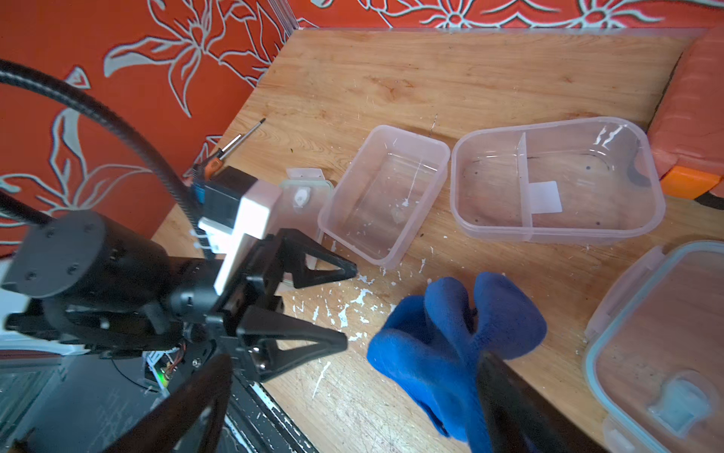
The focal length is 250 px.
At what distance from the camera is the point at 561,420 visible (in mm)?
63

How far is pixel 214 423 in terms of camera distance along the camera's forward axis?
85 millimetres

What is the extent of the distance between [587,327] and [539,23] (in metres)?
0.49

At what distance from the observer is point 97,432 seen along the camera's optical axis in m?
0.48

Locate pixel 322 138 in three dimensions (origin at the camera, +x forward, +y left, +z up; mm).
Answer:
(553, 68, 168)

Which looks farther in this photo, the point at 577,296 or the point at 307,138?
the point at 307,138

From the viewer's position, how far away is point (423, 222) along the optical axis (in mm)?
400

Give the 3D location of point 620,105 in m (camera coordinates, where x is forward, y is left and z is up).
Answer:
(0.356, -0.375, 0.151)

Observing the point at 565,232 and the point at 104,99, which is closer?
the point at 565,232

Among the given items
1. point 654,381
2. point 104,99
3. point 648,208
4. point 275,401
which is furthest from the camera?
point 104,99

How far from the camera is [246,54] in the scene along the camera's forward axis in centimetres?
72.3

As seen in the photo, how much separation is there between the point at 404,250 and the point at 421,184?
4.50 inches

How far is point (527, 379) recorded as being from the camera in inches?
11.26

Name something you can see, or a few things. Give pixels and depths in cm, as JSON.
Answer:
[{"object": "divided box", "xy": [557, 180], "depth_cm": 35.2}, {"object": "plain box", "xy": [385, 196], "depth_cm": 44.4}]

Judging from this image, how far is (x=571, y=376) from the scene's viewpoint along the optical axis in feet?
0.90

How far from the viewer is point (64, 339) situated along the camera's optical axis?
193mm

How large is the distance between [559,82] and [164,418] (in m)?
0.56

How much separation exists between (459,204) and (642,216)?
0.20 m
